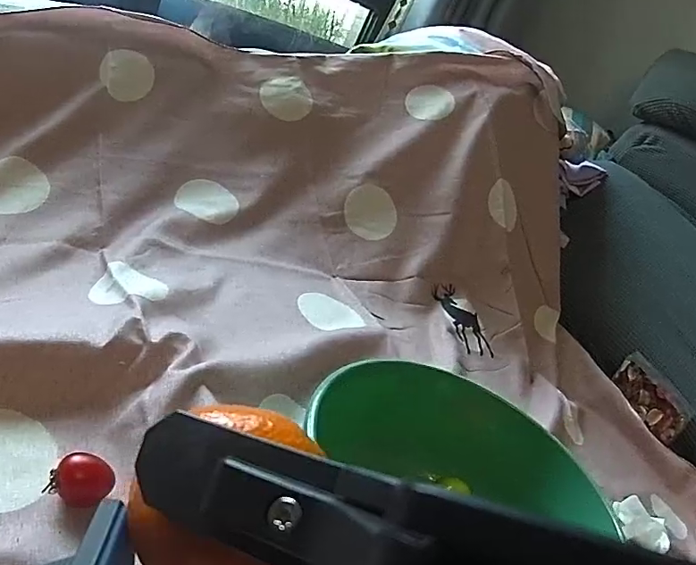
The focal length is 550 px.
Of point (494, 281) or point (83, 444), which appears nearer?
point (83, 444)

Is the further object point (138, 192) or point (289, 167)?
point (289, 167)

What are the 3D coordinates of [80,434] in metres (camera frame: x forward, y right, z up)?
(0.262, -0.143, -0.080)

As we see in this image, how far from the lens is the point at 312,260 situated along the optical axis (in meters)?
0.58

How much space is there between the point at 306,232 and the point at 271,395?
28.4 cm

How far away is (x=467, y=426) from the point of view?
1.110 feet

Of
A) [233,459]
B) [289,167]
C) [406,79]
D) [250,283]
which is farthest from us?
[406,79]

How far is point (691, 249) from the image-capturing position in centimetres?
76.8

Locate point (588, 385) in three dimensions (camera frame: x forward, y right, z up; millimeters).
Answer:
(674, 325, -121)

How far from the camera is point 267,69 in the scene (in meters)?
0.65

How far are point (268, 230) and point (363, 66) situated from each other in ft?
0.96

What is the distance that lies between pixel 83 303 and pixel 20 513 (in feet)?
0.57

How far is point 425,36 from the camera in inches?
32.26

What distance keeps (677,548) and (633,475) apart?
0.358ft

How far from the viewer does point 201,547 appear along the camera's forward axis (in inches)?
3.35

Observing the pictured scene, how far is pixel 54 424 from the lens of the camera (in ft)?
0.85

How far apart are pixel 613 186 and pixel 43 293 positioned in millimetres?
883

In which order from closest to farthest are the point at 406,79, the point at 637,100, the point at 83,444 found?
the point at 83,444 → the point at 406,79 → the point at 637,100

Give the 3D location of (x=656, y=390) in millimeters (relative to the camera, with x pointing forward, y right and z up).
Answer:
(623, 406, -117)

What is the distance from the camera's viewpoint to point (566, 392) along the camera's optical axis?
2.189ft

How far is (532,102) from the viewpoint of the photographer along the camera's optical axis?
0.72m

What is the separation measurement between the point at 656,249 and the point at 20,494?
87.8cm

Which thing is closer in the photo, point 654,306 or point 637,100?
point 654,306
